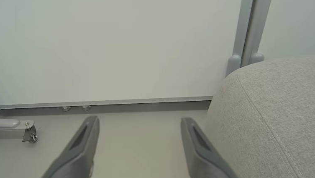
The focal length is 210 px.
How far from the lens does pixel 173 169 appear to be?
0.616m

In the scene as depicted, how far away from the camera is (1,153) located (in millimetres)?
687

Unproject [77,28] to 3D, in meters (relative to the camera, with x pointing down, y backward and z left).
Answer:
(-0.192, -0.644, 0.254)

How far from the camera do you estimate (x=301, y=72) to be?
0.367 metres

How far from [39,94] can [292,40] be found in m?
0.904

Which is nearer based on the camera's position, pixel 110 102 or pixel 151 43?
pixel 151 43

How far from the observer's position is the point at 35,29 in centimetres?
64.0

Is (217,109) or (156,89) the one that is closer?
(217,109)

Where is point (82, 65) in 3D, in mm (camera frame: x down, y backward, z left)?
(-86, -711, 265)

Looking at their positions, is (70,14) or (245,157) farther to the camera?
(70,14)

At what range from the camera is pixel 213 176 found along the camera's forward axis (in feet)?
0.243

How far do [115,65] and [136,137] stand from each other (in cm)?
26.6

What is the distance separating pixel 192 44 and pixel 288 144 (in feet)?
1.533

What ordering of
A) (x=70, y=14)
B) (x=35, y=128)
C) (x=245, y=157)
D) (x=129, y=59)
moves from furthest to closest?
(x=35, y=128) → (x=129, y=59) → (x=70, y=14) → (x=245, y=157)

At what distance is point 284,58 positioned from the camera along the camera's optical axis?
43.6 centimetres

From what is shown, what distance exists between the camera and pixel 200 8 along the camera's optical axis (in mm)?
628

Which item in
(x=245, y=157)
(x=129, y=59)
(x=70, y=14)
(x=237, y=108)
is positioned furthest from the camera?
(x=129, y=59)

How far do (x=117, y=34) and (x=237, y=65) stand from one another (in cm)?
40.0

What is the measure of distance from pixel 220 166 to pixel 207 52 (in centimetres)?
65.3

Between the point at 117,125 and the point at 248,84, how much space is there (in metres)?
0.528

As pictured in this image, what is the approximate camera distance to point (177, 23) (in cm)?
64.8

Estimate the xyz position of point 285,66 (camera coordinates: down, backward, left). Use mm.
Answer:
(-39, -396, -225)

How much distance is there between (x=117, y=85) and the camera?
75.9 centimetres
